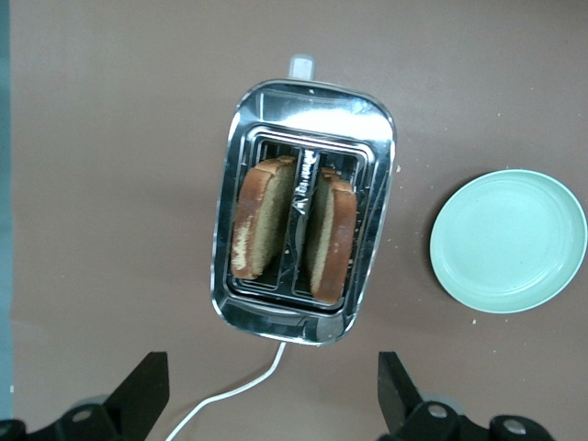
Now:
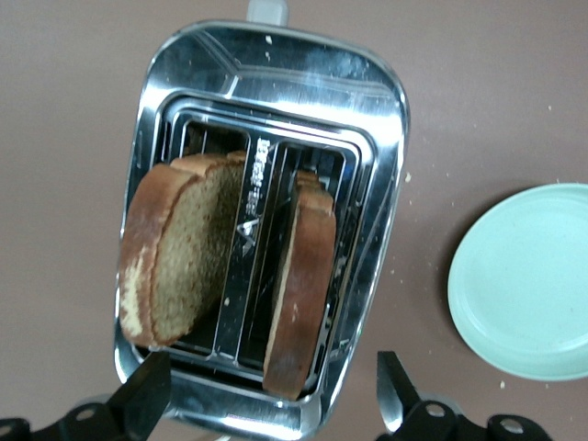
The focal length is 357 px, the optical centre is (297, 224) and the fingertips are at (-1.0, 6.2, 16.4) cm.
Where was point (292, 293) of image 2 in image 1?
[334, 237]
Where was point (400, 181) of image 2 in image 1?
[392, 172]
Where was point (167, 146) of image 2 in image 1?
[248, 156]
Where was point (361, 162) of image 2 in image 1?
[368, 161]
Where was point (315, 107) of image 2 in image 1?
[339, 130]
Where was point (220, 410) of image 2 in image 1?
[282, 324]
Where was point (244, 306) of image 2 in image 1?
[297, 254]
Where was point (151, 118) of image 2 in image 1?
[238, 139]
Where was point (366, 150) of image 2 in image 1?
[370, 154]
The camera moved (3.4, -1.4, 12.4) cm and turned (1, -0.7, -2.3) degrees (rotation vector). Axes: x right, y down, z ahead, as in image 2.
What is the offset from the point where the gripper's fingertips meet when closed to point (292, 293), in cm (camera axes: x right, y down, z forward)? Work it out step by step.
Match in image 1: (334, 237)
Lens distortion: small
Without the rotation = (334, 237) rotated by (-1, 0.7, 2.3) degrees = (338, 245)
Shift in y = 245 - 293 = -48 px
Pixels from centre = 245 - 224 = 21 px
Depth = (focal length × move down - pixels from centre × move ahead) / shift = (357 × (-1.4) - 21 × 12.4) / (-48) = (-499.8 - 260.4) / (-48) = -760.2 / (-48) = 15.8 cm
Right of the camera = (x - centre x) × depth / focal length = (292 - 297) × 15.8 / 357 = -0.2 cm
Down from the camera = (y - centre y) × depth / focal length = (293 - 224) × 15.8 / 357 = 3.1 cm
From the fingertips = (right, down, depth) - fingertips = (-0.2, 3.1, 15.8) - (-1.0, 6.2, 16.4) = (0.8, -3.1, -0.6) cm
Between the fingers? no
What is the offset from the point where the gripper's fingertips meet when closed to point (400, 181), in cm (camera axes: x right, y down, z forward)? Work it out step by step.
Match in image 1: (392, 172)
Lens distortion: small
Without the rotation = (392, 172) rotated by (-1, 0.7, 2.3) degrees = (398, 182)
Shift in x = 398 - 400 = -2 px, too small to triangulate
Depth ≈ 18.8 cm
Right of the camera = (x - centre x) × depth / focal length = (400 - 297) × 18.8 / 357 = 5.4 cm
Down from the camera = (y - centre y) × depth / focal length = (181 - 224) × 18.8 / 357 = -2.3 cm
From the fingertips = (right, down, depth) - fingertips = (5.4, -2.3, 18.8) - (-1.0, 6.2, 16.4) = (6.4, -8.5, 2.4) cm
Between the fingers? no
